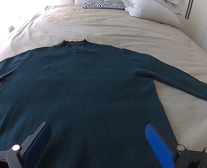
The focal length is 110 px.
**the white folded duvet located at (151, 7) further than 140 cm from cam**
No.

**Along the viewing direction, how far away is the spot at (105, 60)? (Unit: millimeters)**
370 mm.

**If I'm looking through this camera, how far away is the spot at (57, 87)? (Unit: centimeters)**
25.9 cm.

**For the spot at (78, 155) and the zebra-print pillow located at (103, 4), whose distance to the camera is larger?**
The zebra-print pillow located at (103, 4).

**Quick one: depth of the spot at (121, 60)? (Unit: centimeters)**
38.5 cm.

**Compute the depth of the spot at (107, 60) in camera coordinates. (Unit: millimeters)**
373 mm.

